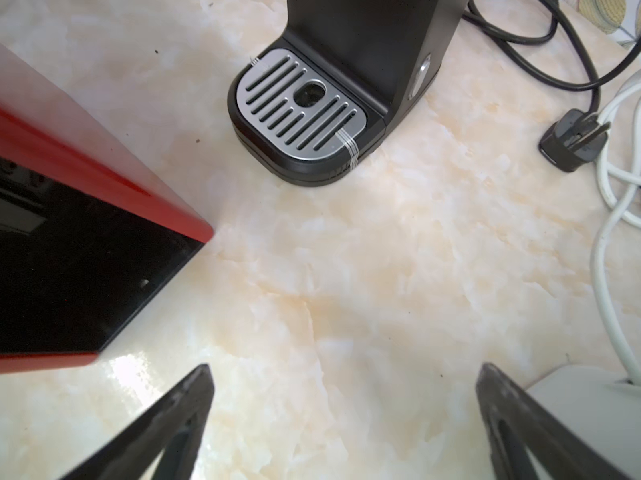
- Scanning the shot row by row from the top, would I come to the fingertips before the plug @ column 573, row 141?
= no
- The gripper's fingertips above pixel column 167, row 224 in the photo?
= no
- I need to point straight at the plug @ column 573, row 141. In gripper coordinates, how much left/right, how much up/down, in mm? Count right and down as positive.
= [194, -49]
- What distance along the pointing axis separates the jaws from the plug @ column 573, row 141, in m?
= 0.175
